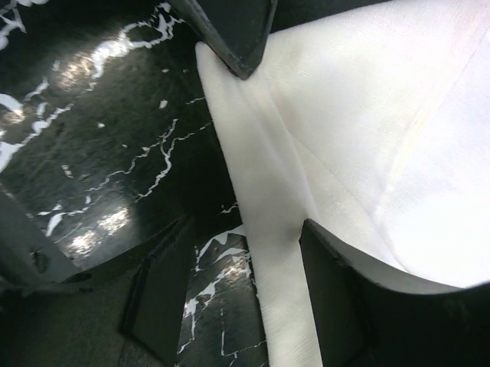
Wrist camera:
For alignment with the cream fabric at x=356, y=131, the direction of travel is right.
Measured along the approach axis, the fingertips are short of the cream fabric at x=356, y=131 by 4.8 cm.
